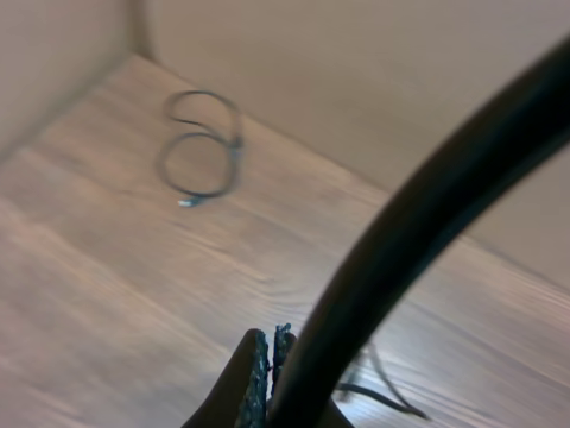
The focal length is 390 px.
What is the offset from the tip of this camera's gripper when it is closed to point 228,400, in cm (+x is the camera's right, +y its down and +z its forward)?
(-0.6, -0.4, -3.4)

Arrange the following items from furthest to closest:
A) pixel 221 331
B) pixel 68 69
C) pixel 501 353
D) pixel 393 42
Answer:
1. pixel 68 69
2. pixel 501 353
3. pixel 221 331
4. pixel 393 42

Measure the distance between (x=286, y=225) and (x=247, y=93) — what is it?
255 mm

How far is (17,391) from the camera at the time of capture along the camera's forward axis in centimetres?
47.3

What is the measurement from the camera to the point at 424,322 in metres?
0.595

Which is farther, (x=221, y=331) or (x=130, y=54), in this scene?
(x=130, y=54)

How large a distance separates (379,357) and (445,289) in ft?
0.534

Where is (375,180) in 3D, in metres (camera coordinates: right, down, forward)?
(0.162, -0.061, 0.697)

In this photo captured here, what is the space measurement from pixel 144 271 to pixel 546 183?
580mm

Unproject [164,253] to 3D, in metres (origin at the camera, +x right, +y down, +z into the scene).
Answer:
(-0.184, 0.061, 0.584)

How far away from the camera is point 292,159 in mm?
701

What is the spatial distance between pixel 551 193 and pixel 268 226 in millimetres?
408

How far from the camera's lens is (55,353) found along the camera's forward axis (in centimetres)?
49.9

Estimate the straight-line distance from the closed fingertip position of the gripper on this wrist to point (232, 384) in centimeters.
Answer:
3.0

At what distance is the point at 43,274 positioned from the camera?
0.543 metres

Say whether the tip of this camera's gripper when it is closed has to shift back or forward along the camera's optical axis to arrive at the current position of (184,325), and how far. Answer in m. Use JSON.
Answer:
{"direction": "forward", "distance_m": 0.445}

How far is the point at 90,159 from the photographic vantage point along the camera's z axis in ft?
2.099

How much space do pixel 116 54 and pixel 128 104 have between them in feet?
0.377

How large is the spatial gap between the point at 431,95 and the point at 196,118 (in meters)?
0.410

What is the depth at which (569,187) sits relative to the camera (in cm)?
51.7

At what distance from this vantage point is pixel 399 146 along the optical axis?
2.007ft

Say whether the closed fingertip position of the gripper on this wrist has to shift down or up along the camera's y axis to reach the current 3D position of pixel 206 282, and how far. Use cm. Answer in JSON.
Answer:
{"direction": "down", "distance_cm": 6.8}

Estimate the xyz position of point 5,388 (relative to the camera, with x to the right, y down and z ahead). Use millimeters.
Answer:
(-353, 219, 472)

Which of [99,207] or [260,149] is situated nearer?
[99,207]

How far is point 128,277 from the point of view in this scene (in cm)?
56.0

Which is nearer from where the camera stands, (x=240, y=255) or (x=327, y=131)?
(x=240, y=255)

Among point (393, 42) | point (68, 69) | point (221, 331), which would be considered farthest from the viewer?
point (68, 69)
